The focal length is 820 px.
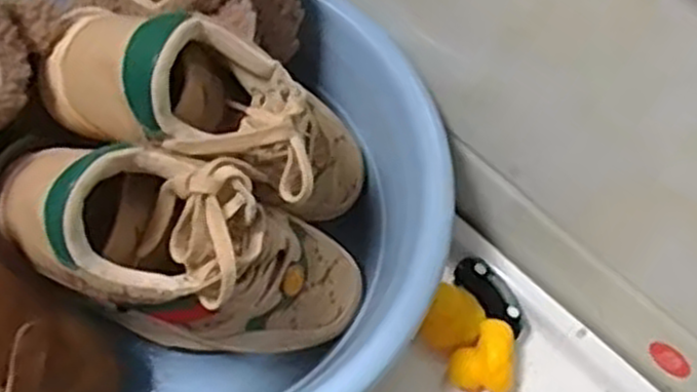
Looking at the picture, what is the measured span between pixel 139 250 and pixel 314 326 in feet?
0.443

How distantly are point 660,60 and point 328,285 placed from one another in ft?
0.790

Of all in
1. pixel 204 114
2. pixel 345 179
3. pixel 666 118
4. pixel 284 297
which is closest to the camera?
pixel 666 118

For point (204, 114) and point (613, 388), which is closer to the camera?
point (204, 114)

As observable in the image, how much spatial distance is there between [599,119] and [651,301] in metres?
0.160

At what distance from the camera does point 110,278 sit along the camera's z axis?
1.279ft

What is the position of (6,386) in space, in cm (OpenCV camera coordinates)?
(-17.8, 9.9, 42.6)

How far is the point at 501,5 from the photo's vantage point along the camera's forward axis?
0.447 meters

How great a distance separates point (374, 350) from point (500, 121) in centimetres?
17.1

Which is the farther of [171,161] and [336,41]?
[336,41]

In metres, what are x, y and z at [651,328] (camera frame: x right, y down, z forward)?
(0.202, 0.089, 0.546)

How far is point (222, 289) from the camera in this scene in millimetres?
397

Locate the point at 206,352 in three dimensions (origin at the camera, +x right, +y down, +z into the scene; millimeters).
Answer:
(-98, 108, 564)

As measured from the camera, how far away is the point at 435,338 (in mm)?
572

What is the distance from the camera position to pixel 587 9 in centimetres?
40.3

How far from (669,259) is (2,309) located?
40.3 cm

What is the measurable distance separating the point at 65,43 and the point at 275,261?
0.170 meters

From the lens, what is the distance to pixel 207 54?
449 millimetres

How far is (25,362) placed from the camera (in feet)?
1.422

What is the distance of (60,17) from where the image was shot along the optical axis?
1.451 ft

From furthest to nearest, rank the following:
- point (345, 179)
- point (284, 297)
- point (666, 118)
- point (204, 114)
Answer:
point (345, 179), point (284, 297), point (204, 114), point (666, 118)

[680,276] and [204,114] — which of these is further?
[680,276]

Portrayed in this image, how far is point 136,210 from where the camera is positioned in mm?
427
